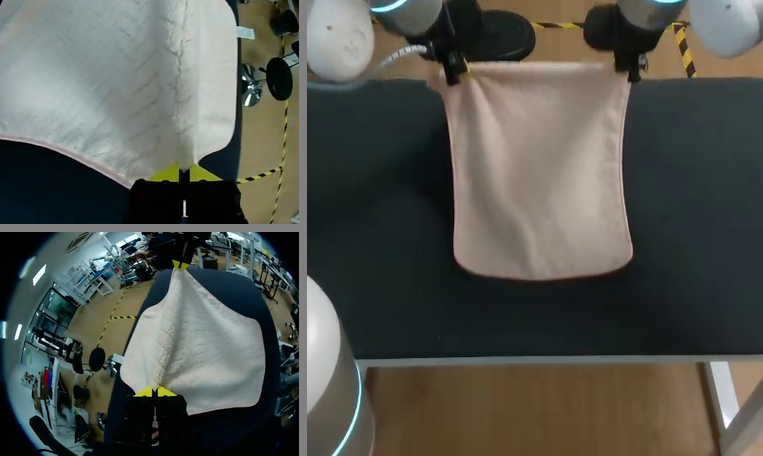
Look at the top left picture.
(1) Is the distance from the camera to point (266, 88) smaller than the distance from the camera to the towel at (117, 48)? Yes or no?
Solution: No
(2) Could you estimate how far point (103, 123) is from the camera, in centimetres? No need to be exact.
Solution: 23 centimetres
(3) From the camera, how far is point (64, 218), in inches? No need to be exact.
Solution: 10 inches
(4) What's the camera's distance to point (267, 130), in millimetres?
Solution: 1337 millimetres
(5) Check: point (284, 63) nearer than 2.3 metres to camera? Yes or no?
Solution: Yes
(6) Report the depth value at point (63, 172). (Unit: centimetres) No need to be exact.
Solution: 26 centimetres
